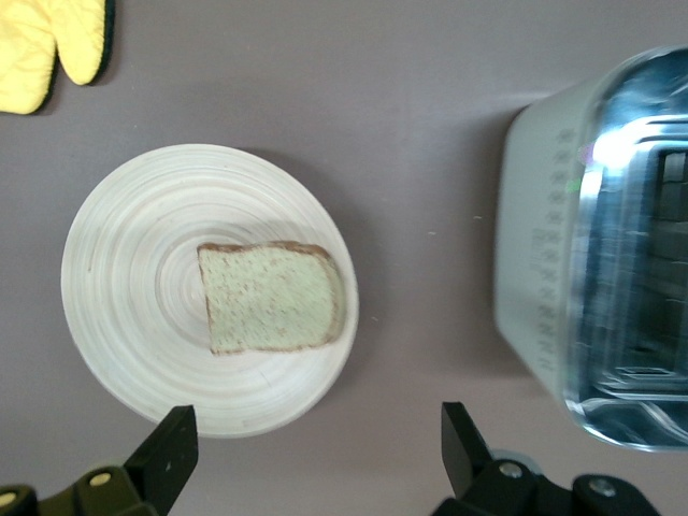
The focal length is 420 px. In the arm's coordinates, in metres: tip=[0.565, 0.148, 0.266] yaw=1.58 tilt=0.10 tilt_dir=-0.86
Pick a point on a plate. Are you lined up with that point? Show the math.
Plate: at (129, 312)
Going straight down, the gripper lands at: (352, 276)
Error right in the image ≈ -0.242 m
Error up in the image ≈ -0.047 m
Image right, in the arm's axes = (cos(yaw), sin(yaw)) = (cos(1.58), sin(1.58)) = (-0.009, 1.000)
Image up, in the arm's axes = (-sin(yaw), cos(yaw)) = (-1.000, -0.009)
Move = error right × image right + error up × image up = -0.242 × (-0.009, 1.000) + (-0.047) × (-1.000, -0.009) = (0.049, -0.242) m
Target = tip + move = (0.565, 0.148) + (0.049, -0.242) = (0.614, -0.094) m
Distance to move = √(0.049² + (-0.242)²) = 0.247 m
Lined up (within 0.02 m)? 0.247 ≥ 0.02, so no
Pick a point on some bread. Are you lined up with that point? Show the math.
Bread: at (274, 298)
Going straight down, the gripper lands at: (352, 276)
Error right in the image ≈ -0.078 m
Error up in the image ≈ -0.024 m
Image right, in the arm's axes = (cos(yaw), sin(yaw)) = (cos(1.58), sin(1.58)) = (-0.009, 1.000)
Image up, in the arm's axes = (-sin(yaw), cos(yaw)) = (-1.000, -0.009)
Move = error right × image right + error up × image up = -0.078 × (-0.009, 1.000) + (-0.024) × (-1.000, -0.009) = (0.025, -0.078) m
Target = tip + move = (0.565, 0.148) + (0.025, -0.078) = (0.590, 0.070) m
Distance to move = √(0.025² + (-0.078)²) = 0.082 m
Lined up (within 0.02 m)? 0.082 ≥ 0.02, so no
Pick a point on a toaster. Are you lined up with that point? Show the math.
Toaster: at (603, 289)
Going straight down, the gripper lands at: (352, 276)
Error right in the image ≈ 0.161 m
Error up in the image ≈ 0.024 m, after correcting for the viewing angle (in raw pixels, the point is below the landing spot)
Image right, in the arm's axes = (cos(yaw), sin(yaw)) = (cos(1.58), sin(1.58)) = (-0.009, 1.000)
Image up, in the arm's axes = (-sin(yaw), cos(yaw)) = (-1.000, -0.009)
Move = error right × image right + error up × image up = 0.161 × (-0.009, 1.000) + 0.024 × (-1.000, -0.009) = (-0.025, 0.161) m
Target = tip + move = (0.565, 0.148) + (-0.025, 0.161) = (0.540, 0.309) m
Distance to move = √((-0.025)² + 0.161²) = 0.163 m
Lined up (within 0.02 m)? 0.163 ≥ 0.02, so no
